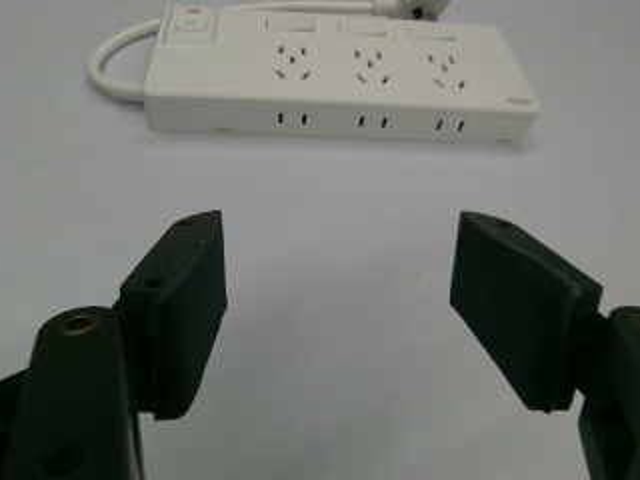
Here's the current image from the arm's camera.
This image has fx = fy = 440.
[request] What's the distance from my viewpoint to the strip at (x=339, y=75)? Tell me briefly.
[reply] Seen from the camera, the strip at (x=339, y=75) lies at a depth of 23.8 cm.
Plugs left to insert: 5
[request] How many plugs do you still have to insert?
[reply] 5 plugs
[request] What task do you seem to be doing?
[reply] Unclear, perhaps reaching for the power strip
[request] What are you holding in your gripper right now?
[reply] Nothing, it's empty
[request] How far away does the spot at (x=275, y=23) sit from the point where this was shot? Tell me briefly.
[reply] The distance from the camera to the spot at (x=275, y=23) is 26.0 cm.
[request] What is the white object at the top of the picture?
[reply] A power strip
